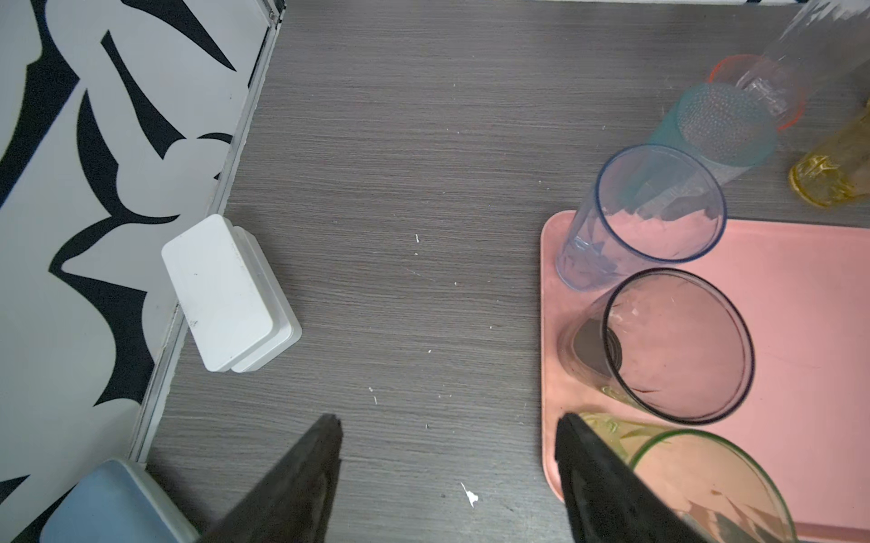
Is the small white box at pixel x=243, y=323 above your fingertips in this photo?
Yes.
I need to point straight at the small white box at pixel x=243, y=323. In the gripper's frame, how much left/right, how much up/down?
Go 0.183 m to the left and 0.086 m down.
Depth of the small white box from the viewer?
Maybe 0.279 m.
